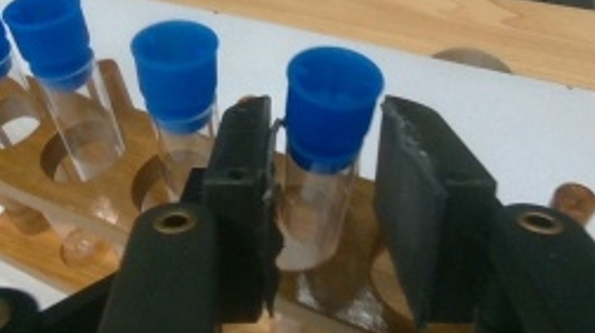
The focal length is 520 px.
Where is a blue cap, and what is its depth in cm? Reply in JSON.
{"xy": [336, 81], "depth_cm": 7.7}
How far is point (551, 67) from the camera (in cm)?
28.9
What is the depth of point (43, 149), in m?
0.14
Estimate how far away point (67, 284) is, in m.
0.19
